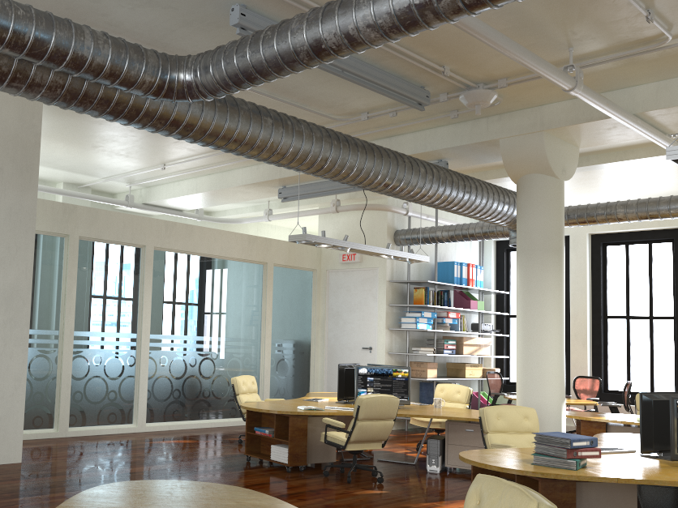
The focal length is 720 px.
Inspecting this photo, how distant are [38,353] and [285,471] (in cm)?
399

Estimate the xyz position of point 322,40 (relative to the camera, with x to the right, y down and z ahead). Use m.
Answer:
(-0.11, -1.31, 4.54)

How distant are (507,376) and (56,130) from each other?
11.2 m

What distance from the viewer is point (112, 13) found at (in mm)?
6185

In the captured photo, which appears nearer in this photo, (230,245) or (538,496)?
(538,496)

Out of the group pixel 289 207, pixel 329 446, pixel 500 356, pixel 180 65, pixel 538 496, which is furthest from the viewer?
pixel 500 356

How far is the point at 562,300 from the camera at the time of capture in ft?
30.7

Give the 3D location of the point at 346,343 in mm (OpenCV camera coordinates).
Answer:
(131, 1747, 14472)

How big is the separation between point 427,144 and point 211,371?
17.9 ft

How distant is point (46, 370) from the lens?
32.5ft

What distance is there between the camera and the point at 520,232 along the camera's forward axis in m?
9.52

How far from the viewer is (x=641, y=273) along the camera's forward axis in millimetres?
21482

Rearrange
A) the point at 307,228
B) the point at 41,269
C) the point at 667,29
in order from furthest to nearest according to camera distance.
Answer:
the point at 307,228, the point at 41,269, the point at 667,29

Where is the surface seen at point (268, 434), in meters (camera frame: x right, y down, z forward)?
(-0.87, 2.26, 9.00)

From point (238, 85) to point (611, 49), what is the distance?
13.3ft

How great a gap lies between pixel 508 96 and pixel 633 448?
3917mm

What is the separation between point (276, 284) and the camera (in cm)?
1401

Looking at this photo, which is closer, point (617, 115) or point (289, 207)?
point (617, 115)

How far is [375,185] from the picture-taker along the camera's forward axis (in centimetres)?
837

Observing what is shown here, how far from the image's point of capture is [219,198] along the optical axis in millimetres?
13165

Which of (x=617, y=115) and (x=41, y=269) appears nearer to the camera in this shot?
(x=617, y=115)

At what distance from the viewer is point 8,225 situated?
25.9 feet

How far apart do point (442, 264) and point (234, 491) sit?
37.8ft
